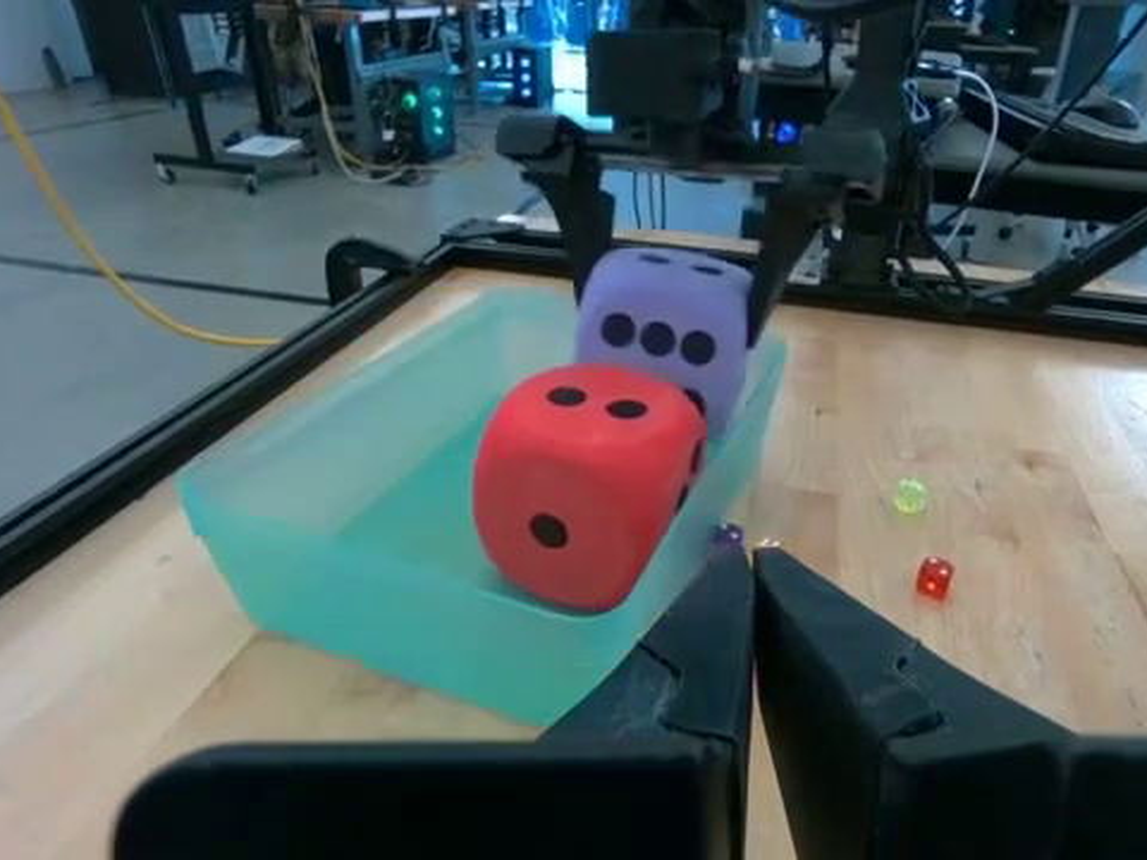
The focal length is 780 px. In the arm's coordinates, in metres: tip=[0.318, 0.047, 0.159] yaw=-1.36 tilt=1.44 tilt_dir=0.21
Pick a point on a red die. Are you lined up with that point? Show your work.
Red die: pixel (586, 486)
Going straight down, the gripper lands: below the image
Error right in the image ~ -0.040 m
Error up in the image ~ 0.167 m
Image right, in the arm's axes = (cos(yaw), sin(yaw)) = (cos(-1.36), sin(-1.36)) = (0.209, -0.978)
Image up, in the arm's axes = (-sin(yaw), cos(yaw)) = (0.978, 0.209)
Move = error right * image right + error up * image up = -0.040 * (0.209, -0.978) + 0.167 * (0.978, 0.209) = (0.155, 0.074) m
Target = tip + move = (0.318, 0.047) + (0.155, 0.074) = (0.473, 0.121) m
Distance to move = sqrt(0.155**2 + 0.074**2) = 0.172 m
Lined up (within 0.02 m)? 0.172 >= 0.02, so no
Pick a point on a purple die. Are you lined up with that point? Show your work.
Purple die: pixel (670, 338)
Going straight down, the gripper lands: below the image
Error right in the image ~ -0.010 m
Error up in the image ~ 0.244 m
Image right, in the arm's axes = (cos(yaw), sin(yaw)) = (cos(-1.36), sin(-1.36)) = (0.209, -0.978)
Image up, in the arm's axes = (-sin(yaw), cos(yaw)) = (0.978, 0.209)
Move = error right * image right + error up * image up = -0.010 * (0.209, -0.978) + 0.244 * (0.978, 0.209) = (0.237, 0.061) m
Target = tip + move = (0.318, 0.047) + (0.237, 0.061) = (0.555, 0.108) m
Distance to move = sqrt(0.237**2 + 0.061**2) = 0.245 m
Lined up (within 0.02 m)? 0.245 >= 0.02, so no
